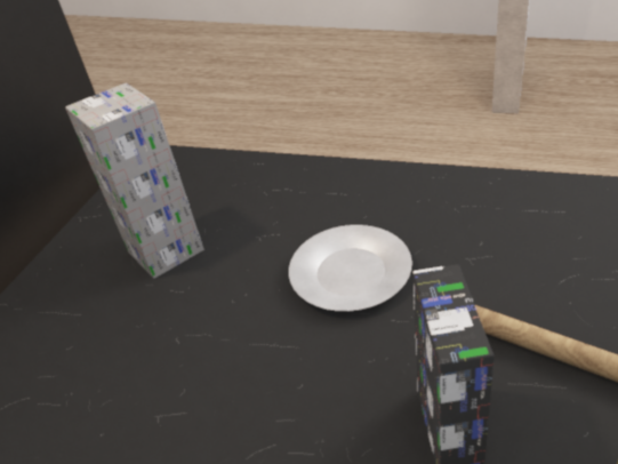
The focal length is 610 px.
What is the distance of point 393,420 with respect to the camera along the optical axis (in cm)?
58.8

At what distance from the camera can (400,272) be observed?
0.72m

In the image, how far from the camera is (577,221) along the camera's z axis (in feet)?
2.51

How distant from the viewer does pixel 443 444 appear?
0.49 m

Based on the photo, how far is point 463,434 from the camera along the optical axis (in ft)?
1.60

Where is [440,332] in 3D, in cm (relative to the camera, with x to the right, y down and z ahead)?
(9.7, 7.4, 44.9)

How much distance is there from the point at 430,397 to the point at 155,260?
410mm

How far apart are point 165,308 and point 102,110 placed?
0.782 feet

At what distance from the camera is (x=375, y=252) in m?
0.77

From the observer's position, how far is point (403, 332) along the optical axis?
0.67 meters

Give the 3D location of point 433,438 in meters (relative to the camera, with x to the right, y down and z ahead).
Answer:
(0.110, 0.181, 0.534)

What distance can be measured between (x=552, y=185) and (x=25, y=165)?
2.456ft

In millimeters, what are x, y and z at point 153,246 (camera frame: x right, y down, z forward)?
(-189, 17, 770)

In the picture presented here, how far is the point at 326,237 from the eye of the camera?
789mm

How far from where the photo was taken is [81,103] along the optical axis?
0.70 m
